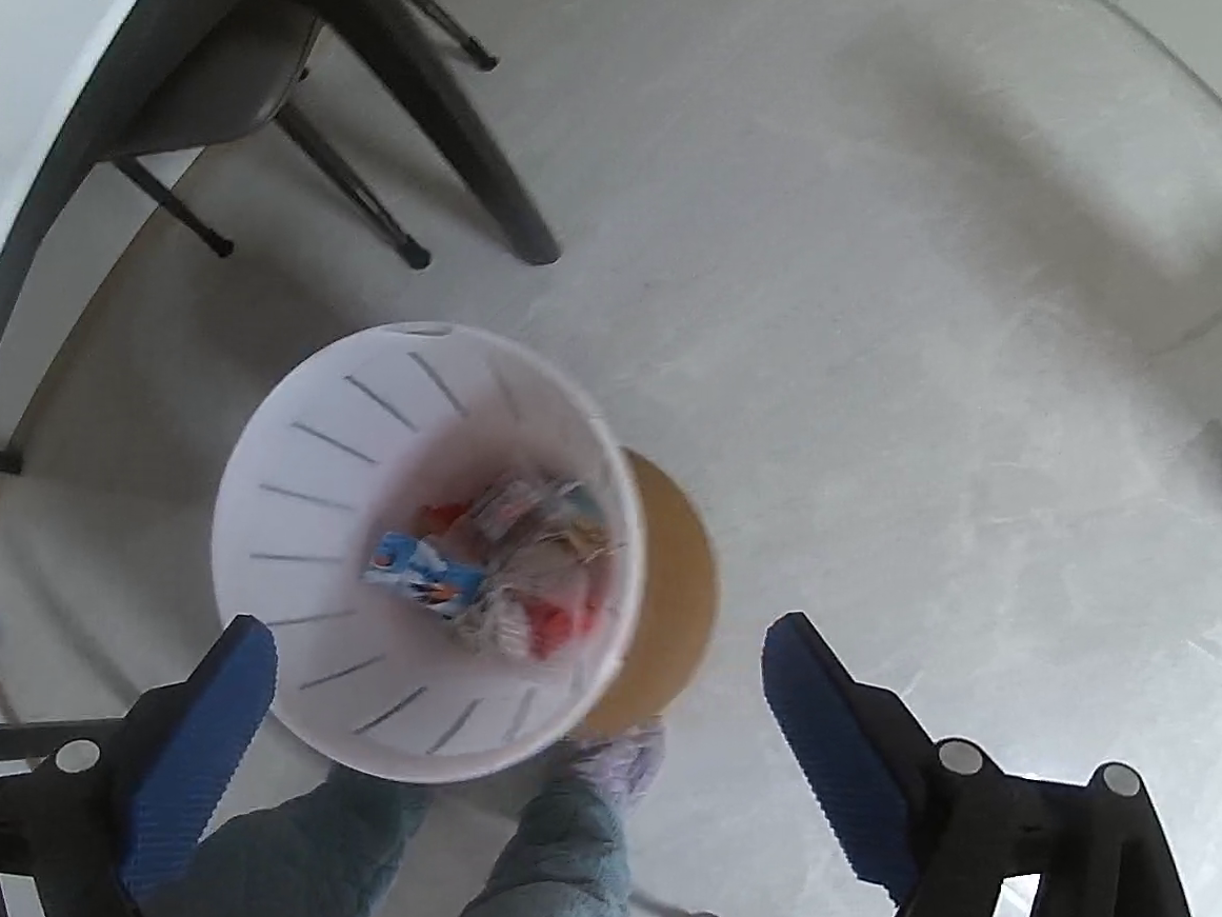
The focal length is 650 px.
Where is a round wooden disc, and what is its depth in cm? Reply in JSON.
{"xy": [673, 576], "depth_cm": 55.6}
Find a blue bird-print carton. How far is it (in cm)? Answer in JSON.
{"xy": [427, 578], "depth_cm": 49.1}
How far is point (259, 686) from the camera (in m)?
0.097
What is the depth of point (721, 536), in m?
0.789
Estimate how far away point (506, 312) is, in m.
0.920
